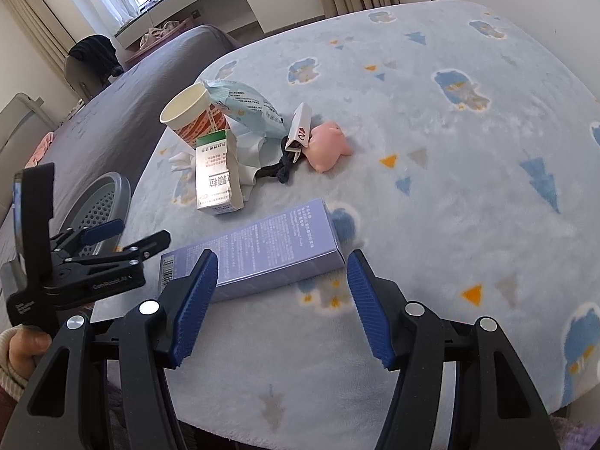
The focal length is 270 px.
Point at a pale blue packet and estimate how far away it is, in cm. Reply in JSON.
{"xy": [238, 100], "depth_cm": 24.5}
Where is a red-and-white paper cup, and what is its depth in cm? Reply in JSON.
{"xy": [190, 114], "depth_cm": 26.7}
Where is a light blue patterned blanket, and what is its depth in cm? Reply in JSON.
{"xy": [480, 190], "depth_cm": 16.7}
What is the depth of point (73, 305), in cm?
12.9
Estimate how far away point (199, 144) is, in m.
0.260
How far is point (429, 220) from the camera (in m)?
0.174
